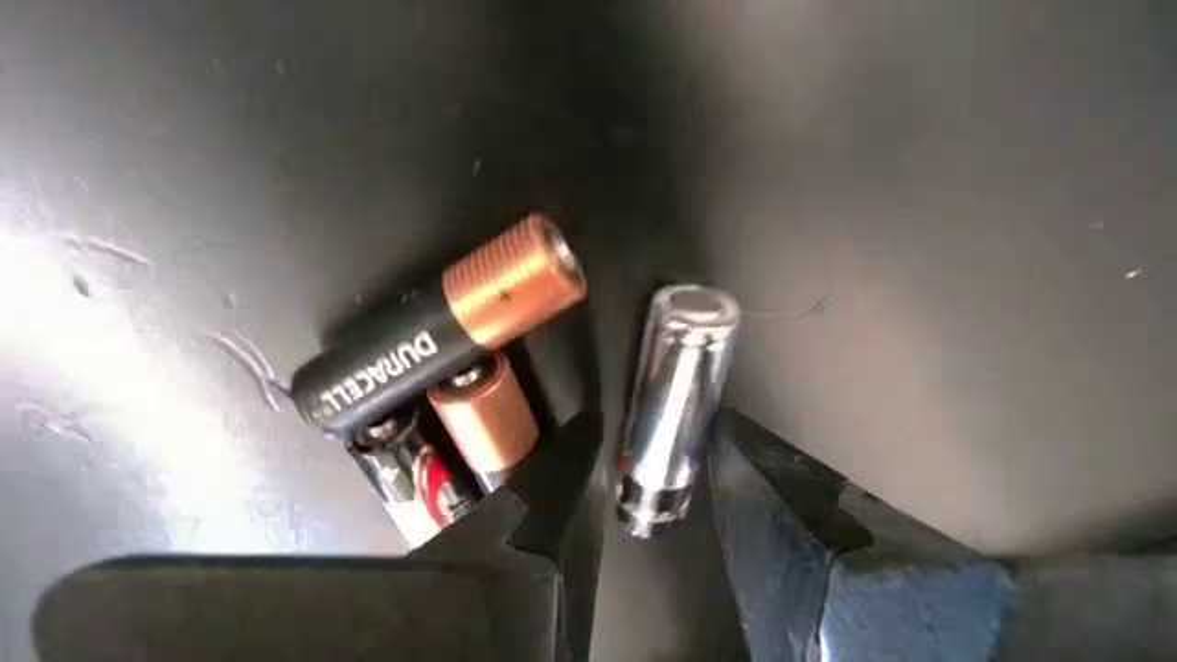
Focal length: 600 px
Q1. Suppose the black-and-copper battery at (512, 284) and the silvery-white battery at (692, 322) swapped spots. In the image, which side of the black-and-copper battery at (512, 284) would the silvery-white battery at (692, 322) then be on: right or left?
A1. Left.

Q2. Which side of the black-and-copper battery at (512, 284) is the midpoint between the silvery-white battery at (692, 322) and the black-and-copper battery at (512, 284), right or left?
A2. Right.

